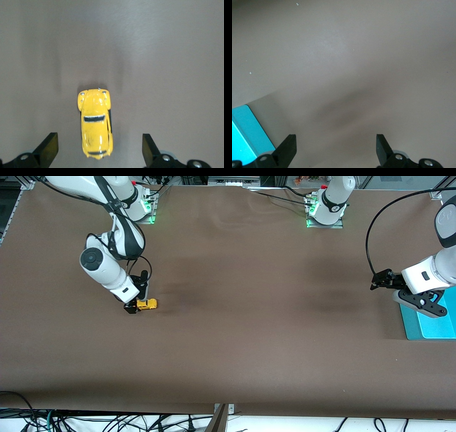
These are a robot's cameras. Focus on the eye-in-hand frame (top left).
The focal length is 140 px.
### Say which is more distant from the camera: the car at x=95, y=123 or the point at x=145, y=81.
The point at x=145, y=81.

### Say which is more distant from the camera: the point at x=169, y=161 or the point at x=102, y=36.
The point at x=102, y=36.

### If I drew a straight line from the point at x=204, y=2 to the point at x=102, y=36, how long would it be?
162mm.

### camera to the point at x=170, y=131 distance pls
231mm.

